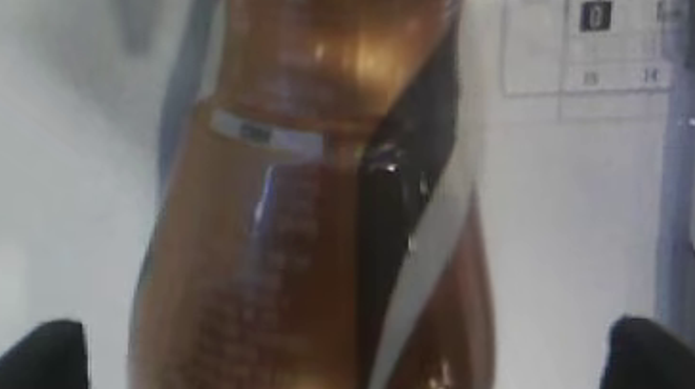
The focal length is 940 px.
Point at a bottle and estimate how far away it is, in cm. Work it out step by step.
Location: (312, 380)
Edge pixels: (174, 171), (474, 171)
Size in pixels = 474 - 174 = 300 px
Real size ≈ 4.3 cm
Depth = focal length · real size / size in pixels = 940 · 4.3 / 300 = 13.5 cm
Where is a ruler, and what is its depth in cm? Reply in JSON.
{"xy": [600, 14], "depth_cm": 16.1}
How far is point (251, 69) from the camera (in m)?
0.121
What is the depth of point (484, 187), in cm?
17.4
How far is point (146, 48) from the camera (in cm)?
16.2
